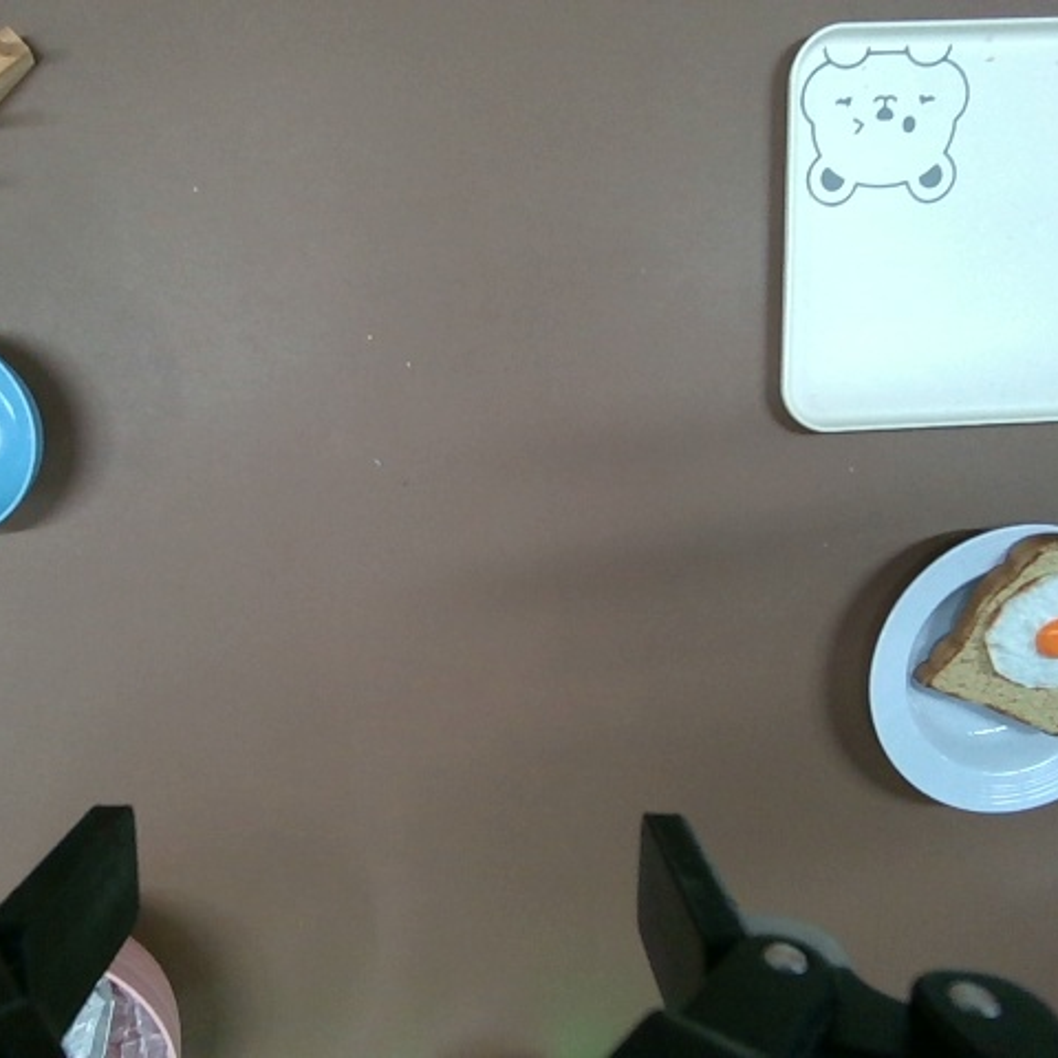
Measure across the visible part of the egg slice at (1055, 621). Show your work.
Physical span: about 8.0 cm
Opposite edges: (1055, 576), (1055, 686)
Apparent span = 686 - 576 = 110 px
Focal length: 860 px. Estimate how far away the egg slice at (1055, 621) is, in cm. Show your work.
Distance = focal length * physical span / apparent span = 860 * 8.0 / 110 = 62.5 cm
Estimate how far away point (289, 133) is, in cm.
56.2
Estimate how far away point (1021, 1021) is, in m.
0.094
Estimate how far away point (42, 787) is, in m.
0.631
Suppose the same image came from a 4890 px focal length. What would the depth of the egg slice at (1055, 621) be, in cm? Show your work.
Distance = focal length * physical span / apparent span = 4890 * 8.0 / 110 = 355.6 cm
